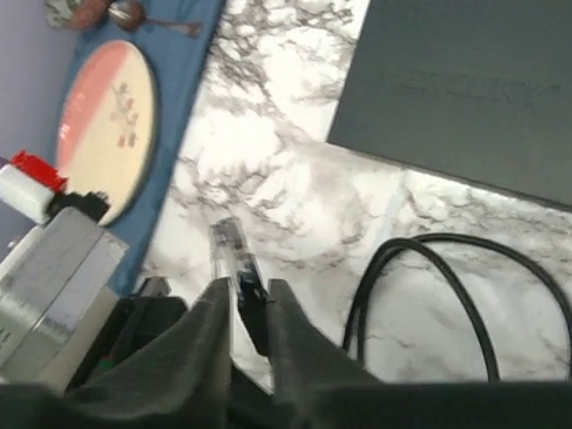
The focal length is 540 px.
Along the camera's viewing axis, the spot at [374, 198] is 36 centimeters out.
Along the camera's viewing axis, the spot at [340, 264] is 37 centimeters out.
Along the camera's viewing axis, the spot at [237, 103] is 46 centimeters out.
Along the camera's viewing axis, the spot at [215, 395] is 10 centimeters out.
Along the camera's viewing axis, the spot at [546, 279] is 28 centimeters out.
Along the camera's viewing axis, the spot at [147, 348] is 9 centimeters out.
